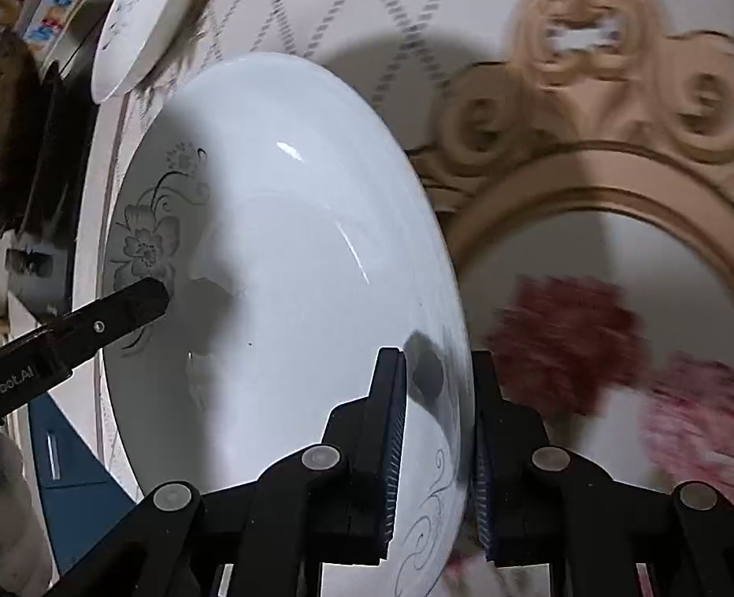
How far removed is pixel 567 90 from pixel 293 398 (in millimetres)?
141

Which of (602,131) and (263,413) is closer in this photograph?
(602,131)

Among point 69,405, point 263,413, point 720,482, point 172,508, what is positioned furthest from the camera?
point 69,405

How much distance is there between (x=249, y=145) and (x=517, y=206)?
0.302 ft

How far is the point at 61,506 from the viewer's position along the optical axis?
0.979 metres

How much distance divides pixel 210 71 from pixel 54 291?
521 mm

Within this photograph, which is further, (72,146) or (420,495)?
(72,146)

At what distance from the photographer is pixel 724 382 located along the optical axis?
101mm

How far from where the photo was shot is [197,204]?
18.4cm

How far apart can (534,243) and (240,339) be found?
0.117m

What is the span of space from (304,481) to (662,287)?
10.2 centimetres

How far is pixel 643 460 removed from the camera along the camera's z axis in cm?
11.5

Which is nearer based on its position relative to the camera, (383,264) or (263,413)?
(383,264)

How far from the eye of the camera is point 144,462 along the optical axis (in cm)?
20.2

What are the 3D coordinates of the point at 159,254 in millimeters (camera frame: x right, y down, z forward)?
(-91, -17, 198)

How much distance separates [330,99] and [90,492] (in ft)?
4.299

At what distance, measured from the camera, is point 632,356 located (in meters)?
0.119

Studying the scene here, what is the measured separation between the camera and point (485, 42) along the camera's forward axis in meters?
0.151

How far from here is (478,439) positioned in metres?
0.090

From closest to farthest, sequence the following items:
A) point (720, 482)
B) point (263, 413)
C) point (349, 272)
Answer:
point (720, 482), point (349, 272), point (263, 413)

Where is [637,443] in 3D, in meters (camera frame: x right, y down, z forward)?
(0.073, 0.043, 0.117)

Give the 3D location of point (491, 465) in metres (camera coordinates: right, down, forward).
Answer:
(0.021, 0.029, 0.079)

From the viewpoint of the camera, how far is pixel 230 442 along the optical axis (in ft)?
0.662
